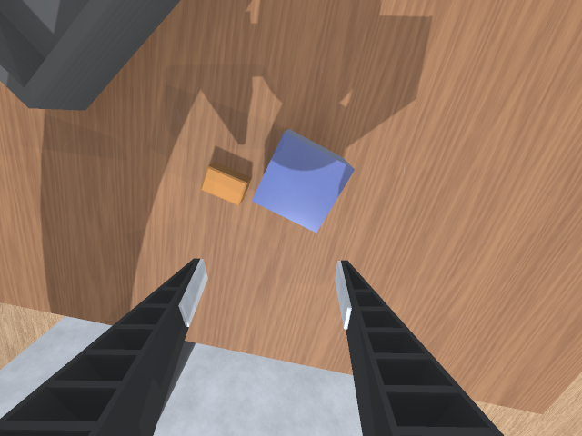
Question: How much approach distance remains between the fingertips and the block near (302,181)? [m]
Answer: ~0.043m

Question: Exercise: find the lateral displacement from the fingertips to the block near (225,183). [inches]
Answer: left: 1.4in

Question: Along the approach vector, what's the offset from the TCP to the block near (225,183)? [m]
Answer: ~0.069m

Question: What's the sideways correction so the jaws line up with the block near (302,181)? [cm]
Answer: right: 1.6cm

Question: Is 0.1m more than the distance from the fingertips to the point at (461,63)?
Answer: nope

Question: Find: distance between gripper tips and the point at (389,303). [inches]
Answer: ~5.9in

